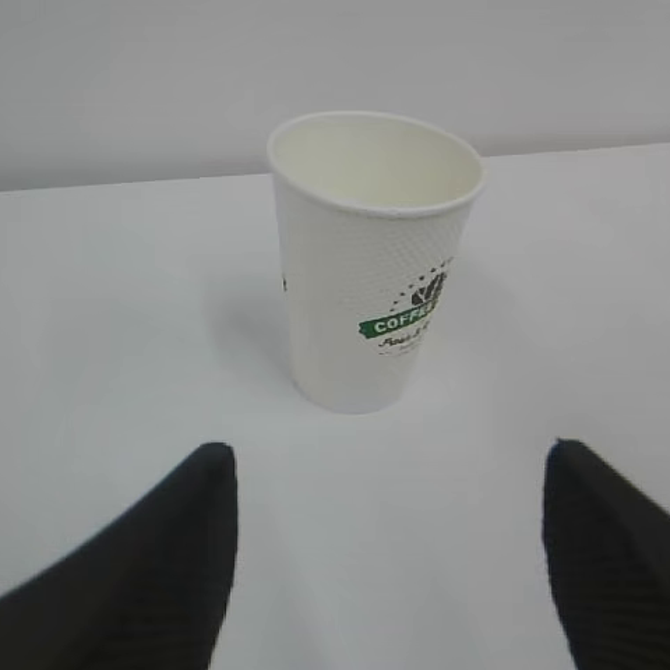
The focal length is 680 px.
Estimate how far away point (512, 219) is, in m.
0.485
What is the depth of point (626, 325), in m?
0.397
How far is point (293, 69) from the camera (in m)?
0.478
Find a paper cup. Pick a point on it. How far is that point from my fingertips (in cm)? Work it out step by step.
Where the fingertips would meet: pixel (391, 493), depth ≈ 12.0 cm
Paper cup: pixel (376, 267), depth ≈ 25.6 cm
Ahead = object depth − fingertip depth = 25.6 − 12.0 = 13.6 cm
Right of the fingertips ≈ -0.3 cm
Down from the fingertips ≈ -4.9 cm
Distance = √(ahead² + right² + down²) = √(13.6² + (-0.3)² + (-4.9)²) = 14.5 cm
